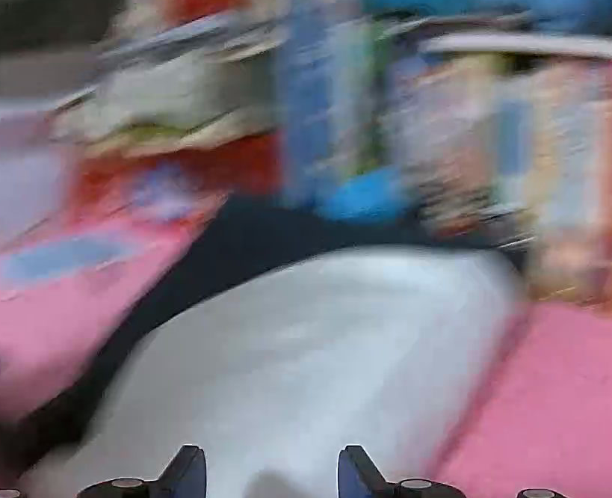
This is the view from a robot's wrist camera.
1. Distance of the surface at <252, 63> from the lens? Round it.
0.56 meters.
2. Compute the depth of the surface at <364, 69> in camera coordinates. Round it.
0.53 meters.
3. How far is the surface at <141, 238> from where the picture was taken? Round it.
0.57 meters.
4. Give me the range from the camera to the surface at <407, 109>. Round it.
0.53 meters.
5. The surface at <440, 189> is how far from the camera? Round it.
0.54 meters.
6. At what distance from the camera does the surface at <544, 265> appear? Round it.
0.49 meters.
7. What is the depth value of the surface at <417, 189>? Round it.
0.55 meters.
